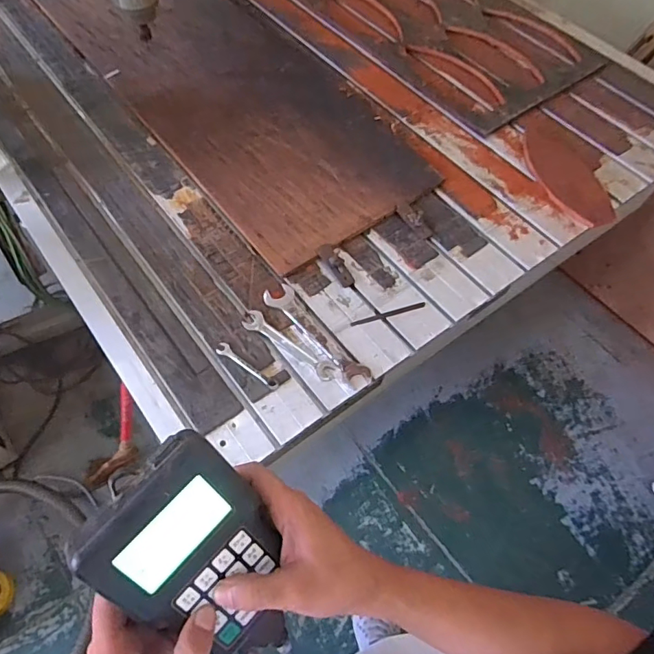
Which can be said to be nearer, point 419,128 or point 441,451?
point 419,128

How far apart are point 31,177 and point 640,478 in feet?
6.147

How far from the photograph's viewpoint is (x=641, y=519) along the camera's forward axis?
1552mm

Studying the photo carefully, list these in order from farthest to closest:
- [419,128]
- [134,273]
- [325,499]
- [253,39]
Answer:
[325,499]
[253,39]
[419,128]
[134,273]

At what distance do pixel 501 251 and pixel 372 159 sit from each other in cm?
35.4

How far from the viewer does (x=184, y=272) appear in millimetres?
969

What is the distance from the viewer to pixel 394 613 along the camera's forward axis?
0.354m

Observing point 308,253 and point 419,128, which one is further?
point 419,128

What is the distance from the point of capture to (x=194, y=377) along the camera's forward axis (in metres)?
0.859

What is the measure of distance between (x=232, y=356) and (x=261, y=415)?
122 millimetres

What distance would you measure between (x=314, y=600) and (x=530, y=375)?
5.241 feet

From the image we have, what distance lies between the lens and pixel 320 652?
49.69 inches

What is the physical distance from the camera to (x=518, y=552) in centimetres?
148.4

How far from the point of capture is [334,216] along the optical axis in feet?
3.474

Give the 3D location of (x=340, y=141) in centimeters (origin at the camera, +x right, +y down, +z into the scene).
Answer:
(2.7, -42.7, 118.1)

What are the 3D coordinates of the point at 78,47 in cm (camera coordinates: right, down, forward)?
(-65.6, -73.4, 129.8)

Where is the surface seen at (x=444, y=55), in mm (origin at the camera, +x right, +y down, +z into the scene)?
(304, -712, 1376)

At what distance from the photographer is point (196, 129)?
116.7 cm

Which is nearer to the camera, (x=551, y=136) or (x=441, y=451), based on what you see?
(x=551, y=136)

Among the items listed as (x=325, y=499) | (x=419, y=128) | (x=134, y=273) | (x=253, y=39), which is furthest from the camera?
(x=325, y=499)

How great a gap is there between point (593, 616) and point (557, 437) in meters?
1.394

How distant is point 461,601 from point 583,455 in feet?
4.781

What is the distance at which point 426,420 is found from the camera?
1.639 metres
